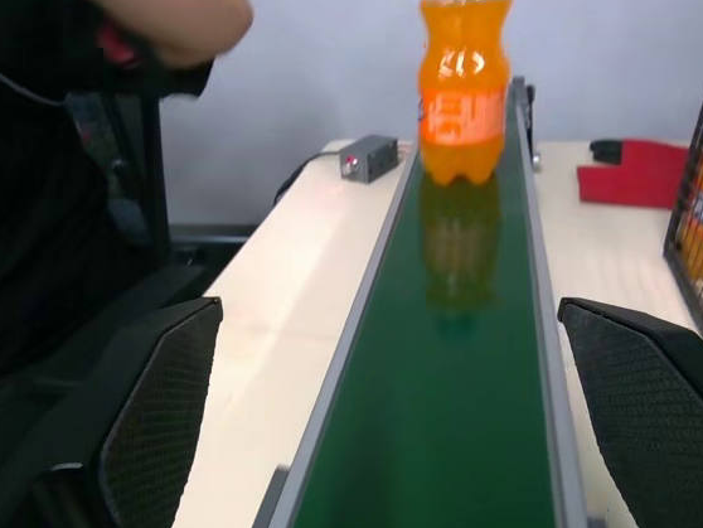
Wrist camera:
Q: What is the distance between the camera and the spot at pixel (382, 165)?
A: 57.2 cm.
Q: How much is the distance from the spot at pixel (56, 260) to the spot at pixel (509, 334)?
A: 53.4 cm.
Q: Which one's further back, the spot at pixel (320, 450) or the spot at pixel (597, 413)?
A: The spot at pixel (320, 450).
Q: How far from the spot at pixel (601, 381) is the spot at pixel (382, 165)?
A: 50.2 cm.
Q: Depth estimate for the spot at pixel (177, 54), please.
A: 42.9 cm.
